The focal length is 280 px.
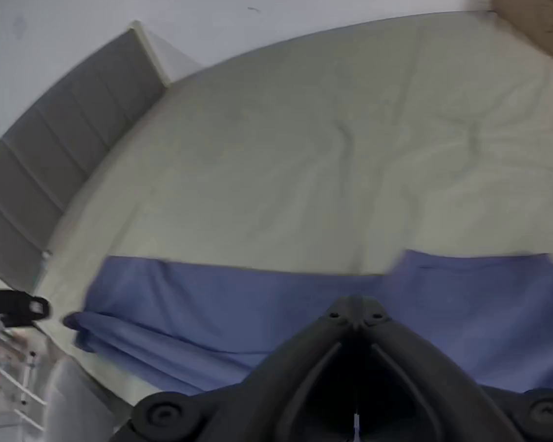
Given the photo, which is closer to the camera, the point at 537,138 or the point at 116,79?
the point at 537,138

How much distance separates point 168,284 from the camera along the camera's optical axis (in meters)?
0.394

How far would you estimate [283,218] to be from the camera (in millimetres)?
377

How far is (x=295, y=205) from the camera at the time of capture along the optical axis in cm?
38.0

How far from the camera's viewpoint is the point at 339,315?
93mm

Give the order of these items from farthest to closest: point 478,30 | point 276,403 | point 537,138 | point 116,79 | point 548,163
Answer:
1. point 116,79
2. point 478,30
3. point 537,138
4. point 548,163
5. point 276,403

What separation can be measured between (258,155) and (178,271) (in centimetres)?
24.4

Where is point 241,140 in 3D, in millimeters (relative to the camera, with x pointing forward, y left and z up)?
(560, 76, 161)

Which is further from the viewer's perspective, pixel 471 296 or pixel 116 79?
pixel 116 79

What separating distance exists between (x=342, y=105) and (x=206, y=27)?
917 mm

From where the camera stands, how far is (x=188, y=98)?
0.959 metres

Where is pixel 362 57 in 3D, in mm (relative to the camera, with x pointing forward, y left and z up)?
(619, -209, 431)

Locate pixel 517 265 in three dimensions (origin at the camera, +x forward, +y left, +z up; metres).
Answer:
(0.197, -0.226, -0.053)

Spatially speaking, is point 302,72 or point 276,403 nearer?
point 276,403

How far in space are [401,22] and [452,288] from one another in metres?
0.950

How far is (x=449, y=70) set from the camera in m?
0.438

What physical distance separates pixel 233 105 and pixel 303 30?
526 mm

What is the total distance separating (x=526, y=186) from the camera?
0.232m

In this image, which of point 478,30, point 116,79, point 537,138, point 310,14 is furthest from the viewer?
point 116,79

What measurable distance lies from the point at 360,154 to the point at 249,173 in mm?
191

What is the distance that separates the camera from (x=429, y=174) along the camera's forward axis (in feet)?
1.020

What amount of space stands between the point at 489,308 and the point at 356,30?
3.216 feet

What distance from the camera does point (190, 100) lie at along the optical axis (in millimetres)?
930
